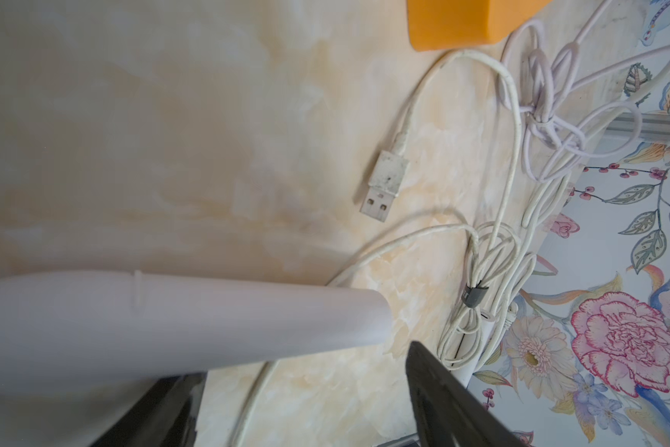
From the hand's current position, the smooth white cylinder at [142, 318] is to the left.
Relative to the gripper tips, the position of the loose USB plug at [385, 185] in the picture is higher.
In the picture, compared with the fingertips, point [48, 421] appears lower.
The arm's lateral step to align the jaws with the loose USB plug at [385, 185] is 0.034 m to the right.
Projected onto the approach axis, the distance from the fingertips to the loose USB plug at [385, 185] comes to 0.045 m.
